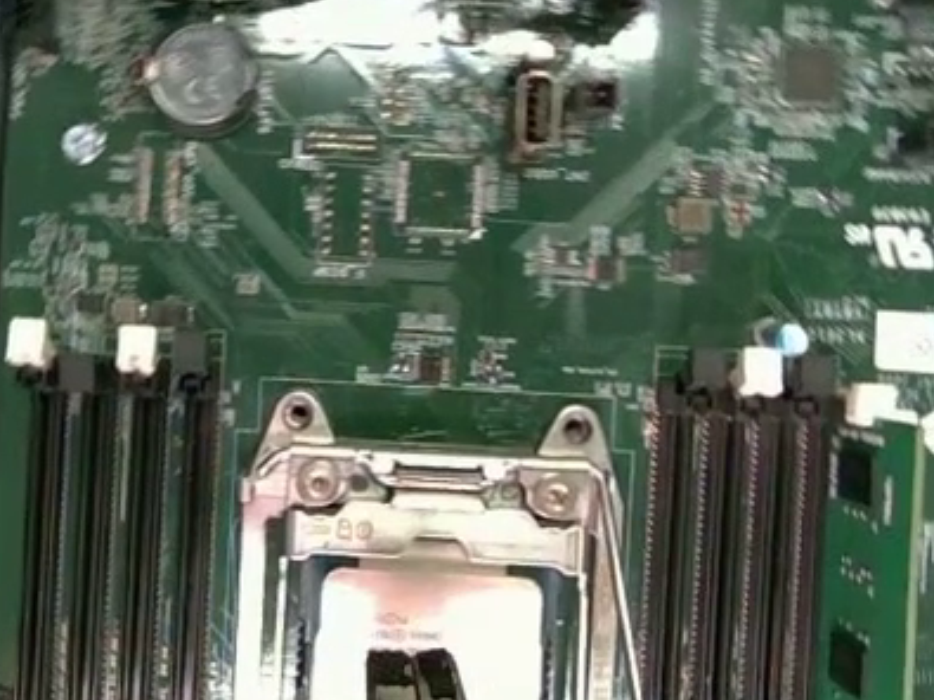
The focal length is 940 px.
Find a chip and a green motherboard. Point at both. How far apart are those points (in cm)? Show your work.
Chip: pixel (812, 65), depth ≈ 18.9 cm
Green motherboard: pixel (433, 204), depth ≈ 18.9 cm
Gap in the image plane ≈ 8.2 cm
Depth gap = 18.9 - 18.9 = 0.0 cm
Total distance = √(gap in the image plane² + depth gap²) = √(8.2² + 0.0²) = 8.2 cm
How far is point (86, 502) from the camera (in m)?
0.18
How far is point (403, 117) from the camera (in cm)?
18.9
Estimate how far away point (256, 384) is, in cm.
18.9
